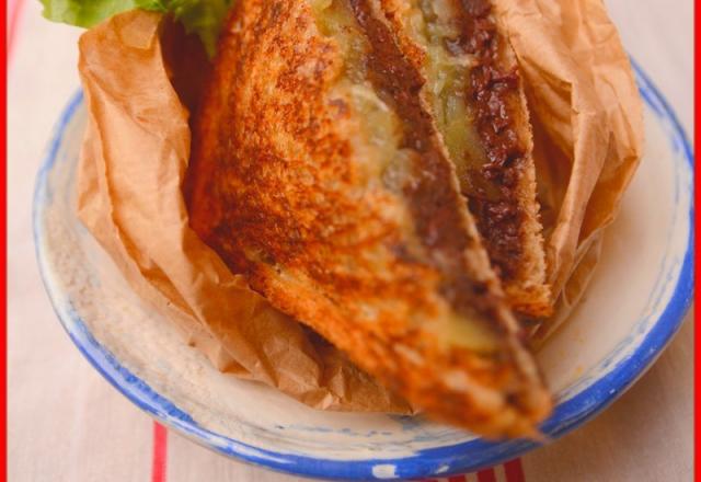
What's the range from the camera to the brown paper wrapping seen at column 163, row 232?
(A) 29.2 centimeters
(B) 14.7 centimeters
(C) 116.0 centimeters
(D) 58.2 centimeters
A
